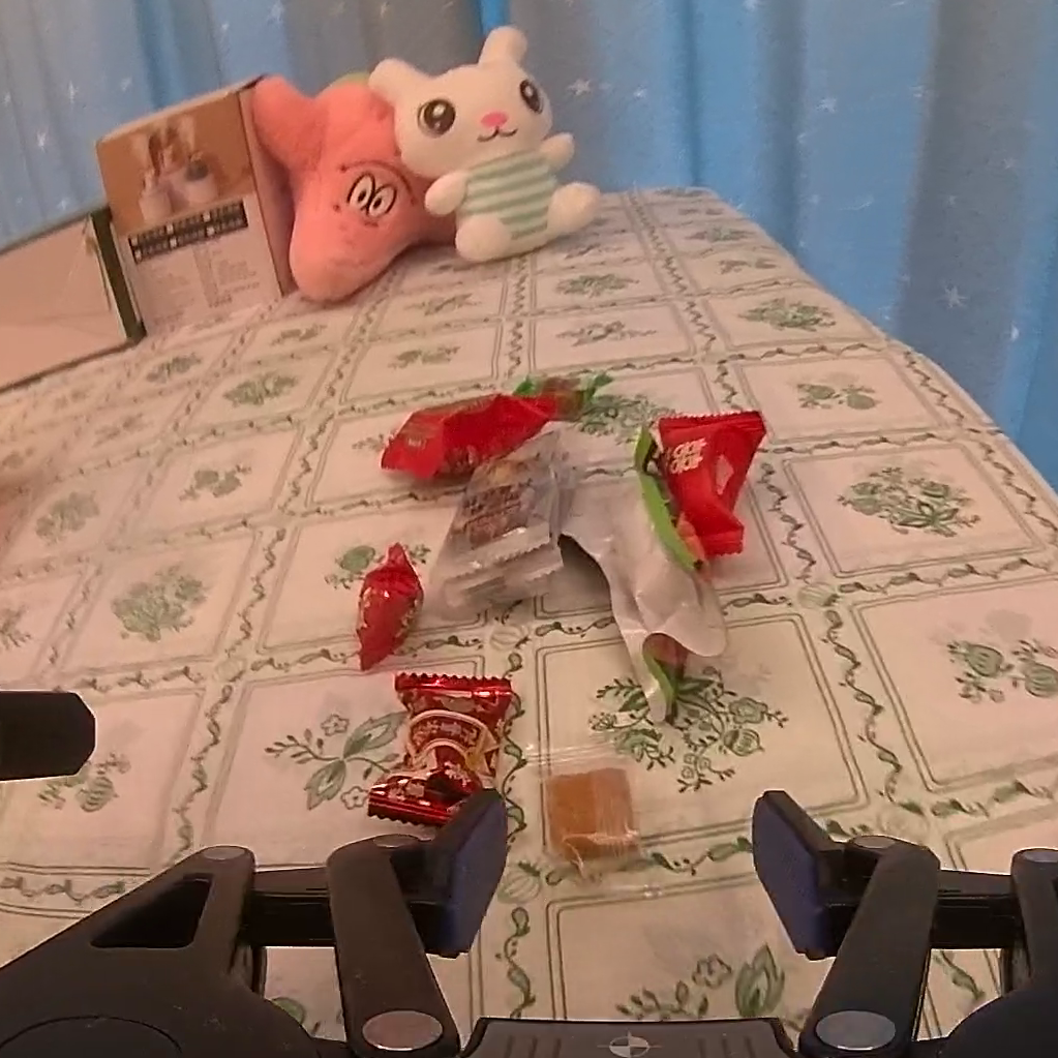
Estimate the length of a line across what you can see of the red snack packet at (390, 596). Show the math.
Physical size ≈ 3.9 cm
Edges: (380, 661), (399, 544)
Size in pixels = √((399 − 380)² + (661 − 544)²) = 119 px
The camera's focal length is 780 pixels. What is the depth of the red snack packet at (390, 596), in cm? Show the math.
Depth = focal length × physical size ÷ size in pixels = 780 × 3.9 ÷ 119 = 25.6 cm
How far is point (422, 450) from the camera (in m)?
0.294
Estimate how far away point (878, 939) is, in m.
0.071
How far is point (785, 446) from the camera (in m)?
0.317
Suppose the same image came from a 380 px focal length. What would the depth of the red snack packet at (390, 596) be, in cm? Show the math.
Depth = focal length × physical size ÷ size in pixels = 380 × 3.9 ÷ 119 = 12.5 cm
